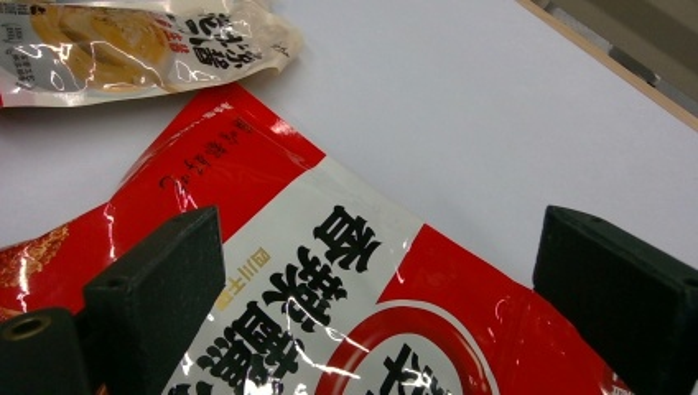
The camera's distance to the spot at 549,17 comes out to 408mm.
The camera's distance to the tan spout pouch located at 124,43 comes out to 156mm.
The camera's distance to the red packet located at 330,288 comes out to 137mm.
